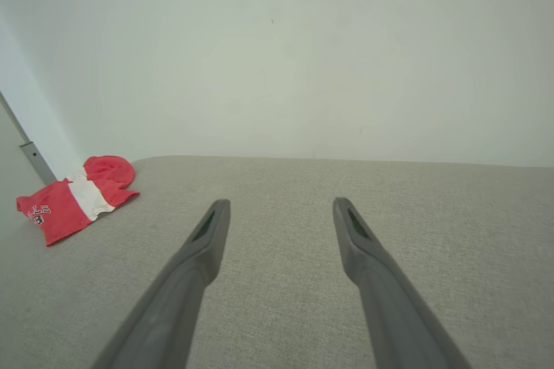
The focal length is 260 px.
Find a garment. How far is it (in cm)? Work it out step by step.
Position in the image: (69, 202)
Endpoints: (34, 222), (132, 167)
Apparent size = sqrt((132 - 34)^2 + (222 - 167)^2) = 112 px
Real size: about 19.0 cm
Depth = focal length * real size / apparent size = 260 * 19.0 / 112 = 44.1 cm
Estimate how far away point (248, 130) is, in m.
0.708
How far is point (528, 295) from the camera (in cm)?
19.6
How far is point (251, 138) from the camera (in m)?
0.717
